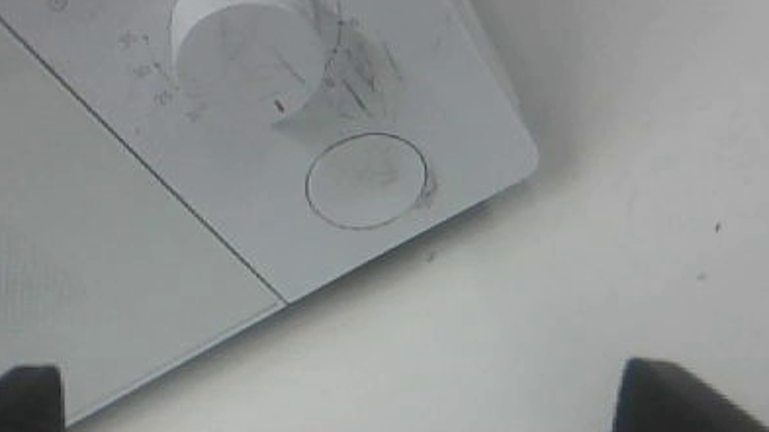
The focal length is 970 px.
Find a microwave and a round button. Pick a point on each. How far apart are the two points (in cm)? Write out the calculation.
Microwave: pixel (98, 45), depth ~ 24.3 cm
Round button: pixel (368, 178), depth ~ 28.2 cm
Difference in the image plane ~ 7.6 cm
Depth difference = 28.2 - 24.3 = 3.9 cm
Straight-line distance = sqrt(difference in the image plane**2 + depth difference**2) = sqrt(7.6**2 + 3.9**2) = 8.5 cm
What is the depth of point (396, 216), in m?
0.293
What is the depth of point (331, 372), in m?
0.307
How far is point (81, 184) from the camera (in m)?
0.269
